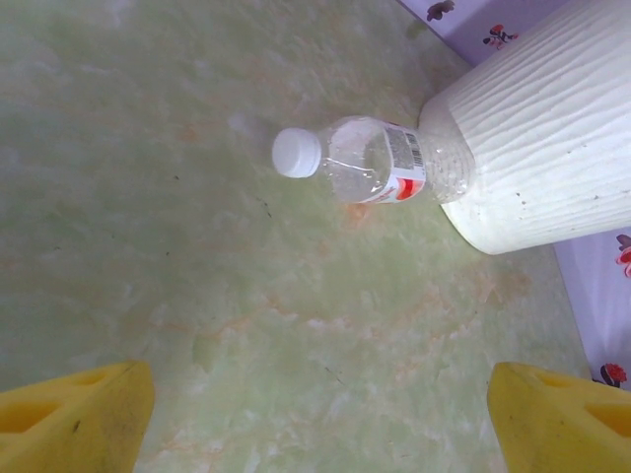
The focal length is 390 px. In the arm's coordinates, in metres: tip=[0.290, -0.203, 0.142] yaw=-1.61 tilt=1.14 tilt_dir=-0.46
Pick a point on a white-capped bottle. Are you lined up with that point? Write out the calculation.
White-capped bottle: pixel (360, 163)
Where the gripper would land, going straight down: (139, 388)
Offset right in the image ≈ 0.111 m
Offset up in the image ≈ 0.163 m
Image right, in the arm's axes = (cos(yaw), sin(yaw)) = (cos(-1.61), sin(-1.61)) = (-0.039, -0.999)
Image up, in the arm's axes = (-sin(yaw), cos(yaw)) = (0.999, -0.039)
Move = offset right × image right + offset up × image up = 0.111 × (-0.039, -0.999) + 0.163 × (0.999, -0.039) = (0.159, -0.117) m
New position = tip + move = (0.290, -0.203) + (0.159, -0.117) = (0.449, -0.320) m
Length of the move = √(0.159² + (-0.117)²) = 0.197 m
Lined up (within 0.02 m)? 0.197 ≥ 0.02, so no
